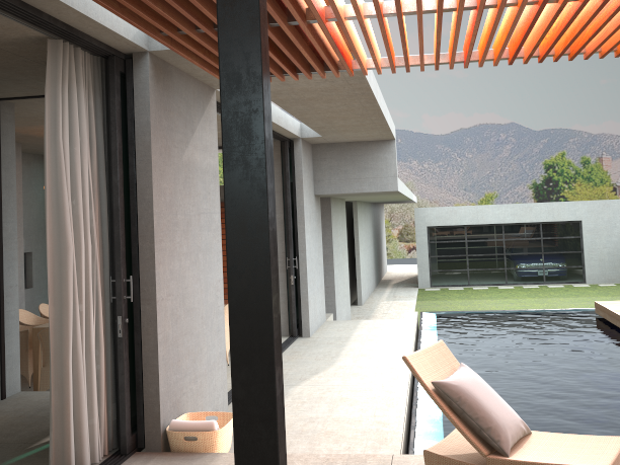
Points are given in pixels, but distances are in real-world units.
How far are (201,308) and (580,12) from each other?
13.4 ft

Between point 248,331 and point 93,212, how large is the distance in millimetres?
4217

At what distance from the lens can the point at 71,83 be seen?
6125 millimetres

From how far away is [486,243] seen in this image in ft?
103

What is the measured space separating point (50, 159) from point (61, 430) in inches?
70.4

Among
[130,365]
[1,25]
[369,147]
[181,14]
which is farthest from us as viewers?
[369,147]

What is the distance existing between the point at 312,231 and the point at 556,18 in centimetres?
1061

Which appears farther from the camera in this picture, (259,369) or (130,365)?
(130,365)

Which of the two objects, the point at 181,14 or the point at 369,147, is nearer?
the point at 181,14

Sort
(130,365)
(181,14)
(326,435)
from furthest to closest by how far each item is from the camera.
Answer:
(326,435) → (130,365) → (181,14)

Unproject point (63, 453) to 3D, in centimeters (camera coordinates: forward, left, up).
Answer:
(594, 162, -145)

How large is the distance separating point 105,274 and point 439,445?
8.78 ft

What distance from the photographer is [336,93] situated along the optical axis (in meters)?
9.55

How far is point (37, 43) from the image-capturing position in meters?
6.10

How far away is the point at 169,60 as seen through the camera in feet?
23.1

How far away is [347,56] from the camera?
6.66 metres

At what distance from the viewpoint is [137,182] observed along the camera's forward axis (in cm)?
665

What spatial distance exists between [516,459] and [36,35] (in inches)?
157

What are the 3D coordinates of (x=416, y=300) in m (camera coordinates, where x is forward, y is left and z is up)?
(27.21, -3.16, -1.99)

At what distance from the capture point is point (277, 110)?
1245 cm

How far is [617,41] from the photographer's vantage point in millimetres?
6215

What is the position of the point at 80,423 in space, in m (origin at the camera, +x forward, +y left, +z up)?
(6.03, 1.54, -1.27)
